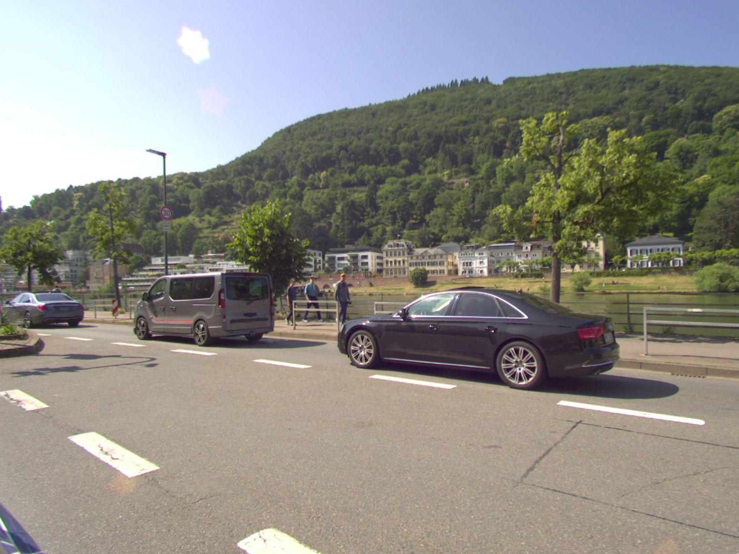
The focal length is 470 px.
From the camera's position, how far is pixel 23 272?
32.7 m

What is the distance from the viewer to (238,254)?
62.5 feet

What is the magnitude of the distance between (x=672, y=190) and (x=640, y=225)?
1658 mm

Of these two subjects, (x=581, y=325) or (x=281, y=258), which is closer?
(x=581, y=325)

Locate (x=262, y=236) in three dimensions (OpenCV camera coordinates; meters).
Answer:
(-4.41, -1.60, 19.43)

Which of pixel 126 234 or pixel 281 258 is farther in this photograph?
pixel 126 234

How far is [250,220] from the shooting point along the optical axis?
762 inches

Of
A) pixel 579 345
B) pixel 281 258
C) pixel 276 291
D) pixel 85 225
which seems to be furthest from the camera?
pixel 85 225

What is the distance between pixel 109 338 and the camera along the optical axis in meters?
15.5

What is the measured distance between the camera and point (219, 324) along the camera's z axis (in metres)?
11.9

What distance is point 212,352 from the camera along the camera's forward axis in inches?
453

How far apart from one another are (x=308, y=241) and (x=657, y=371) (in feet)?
46.3

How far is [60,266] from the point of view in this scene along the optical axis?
114ft

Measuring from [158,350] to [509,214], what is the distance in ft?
31.6

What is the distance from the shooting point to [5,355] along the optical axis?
33.8 feet

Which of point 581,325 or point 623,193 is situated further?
point 623,193

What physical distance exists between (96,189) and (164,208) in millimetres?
8087

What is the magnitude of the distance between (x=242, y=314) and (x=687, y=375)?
9656 mm

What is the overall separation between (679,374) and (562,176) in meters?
5.63

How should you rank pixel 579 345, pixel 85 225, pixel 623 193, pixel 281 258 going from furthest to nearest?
pixel 85 225, pixel 281 258, pixel 623 193, pixel 579 345

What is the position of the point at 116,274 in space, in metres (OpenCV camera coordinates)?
(-14.28, -0.12, 26.62)

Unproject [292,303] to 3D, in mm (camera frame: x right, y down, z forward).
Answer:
(-2764, 929, 16859)

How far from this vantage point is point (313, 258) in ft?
65.0
